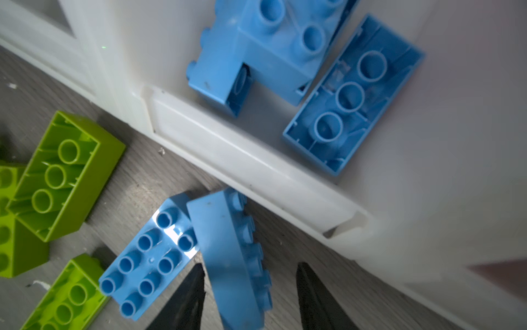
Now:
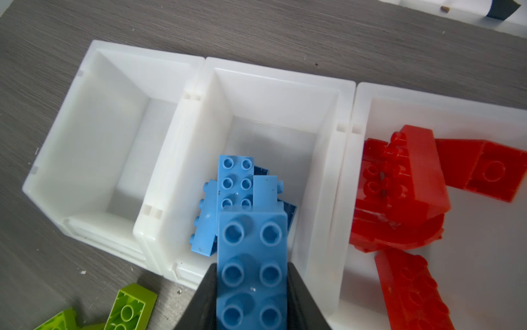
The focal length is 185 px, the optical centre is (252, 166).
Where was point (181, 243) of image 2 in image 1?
[177, 24]
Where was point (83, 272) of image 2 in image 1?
[13, 86]
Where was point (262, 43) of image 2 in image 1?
out of view
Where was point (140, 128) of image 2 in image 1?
out of view
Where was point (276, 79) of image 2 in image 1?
out of view
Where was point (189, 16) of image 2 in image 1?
out of view
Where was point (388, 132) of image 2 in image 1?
out of view
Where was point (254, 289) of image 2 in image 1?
moved
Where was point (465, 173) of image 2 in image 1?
out of view
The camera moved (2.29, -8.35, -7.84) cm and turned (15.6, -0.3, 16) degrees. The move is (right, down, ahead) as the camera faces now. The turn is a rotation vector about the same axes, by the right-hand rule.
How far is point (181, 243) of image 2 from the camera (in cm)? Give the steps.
Same point in image 1: (177, 24)
Lens distortion: small, but non-square pixels can throw off triangulation
Estimated depth ≈ 16.0 cm
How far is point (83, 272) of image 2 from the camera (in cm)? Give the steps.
Same point in image 1: (13, 86)
Lens distortion: small, but non-square pixels can throw off triangulation
Estimated depth ≈ 21.3 cm
